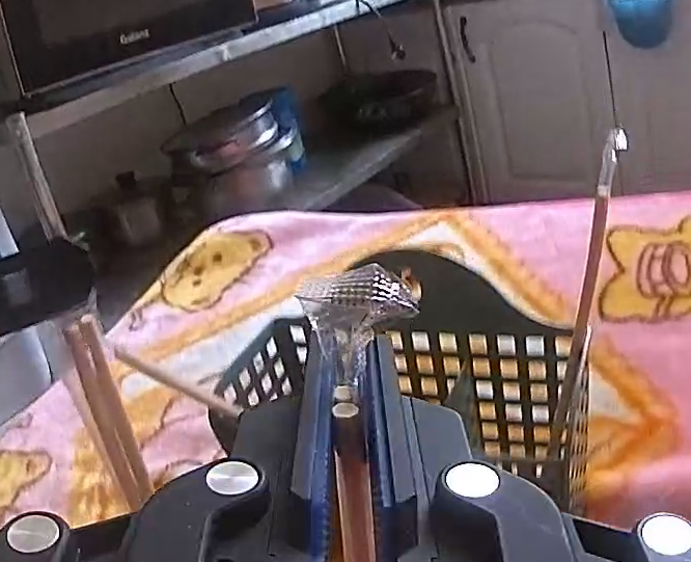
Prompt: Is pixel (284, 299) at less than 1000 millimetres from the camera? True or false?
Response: true

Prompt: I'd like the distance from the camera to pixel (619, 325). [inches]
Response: 18.0 inches

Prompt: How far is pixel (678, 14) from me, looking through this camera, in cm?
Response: 121.4 centimetres

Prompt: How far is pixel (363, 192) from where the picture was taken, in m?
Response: 1.502 metres

